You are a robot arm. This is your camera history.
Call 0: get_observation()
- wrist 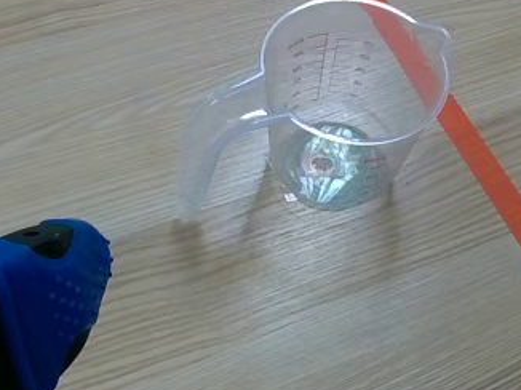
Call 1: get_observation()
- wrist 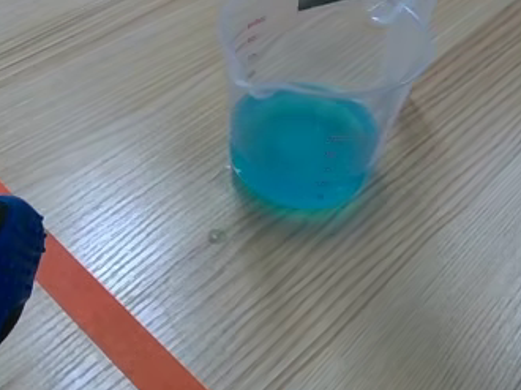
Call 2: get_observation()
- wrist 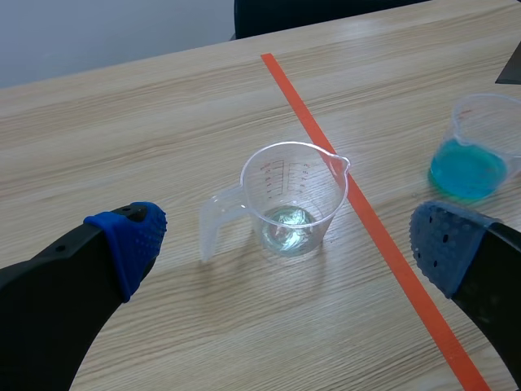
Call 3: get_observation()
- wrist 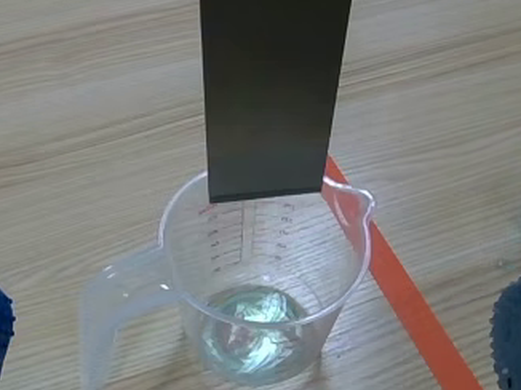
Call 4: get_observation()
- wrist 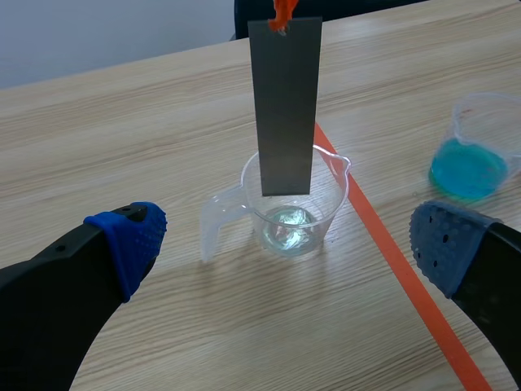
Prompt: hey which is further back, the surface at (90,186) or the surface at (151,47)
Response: The surface at (151,47).

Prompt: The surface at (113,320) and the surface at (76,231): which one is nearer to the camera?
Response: The surface at (76,231).

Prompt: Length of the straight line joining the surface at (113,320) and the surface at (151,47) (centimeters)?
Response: 101.7 cm.

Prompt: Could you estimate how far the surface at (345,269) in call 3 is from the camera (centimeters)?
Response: 30.3 cm.

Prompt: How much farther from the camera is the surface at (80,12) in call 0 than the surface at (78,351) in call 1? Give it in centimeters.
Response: 18.0 cm.

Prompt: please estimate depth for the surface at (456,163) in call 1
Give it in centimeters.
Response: 34.7 cm.

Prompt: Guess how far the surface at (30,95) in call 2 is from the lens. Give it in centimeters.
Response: 49.1 cm.

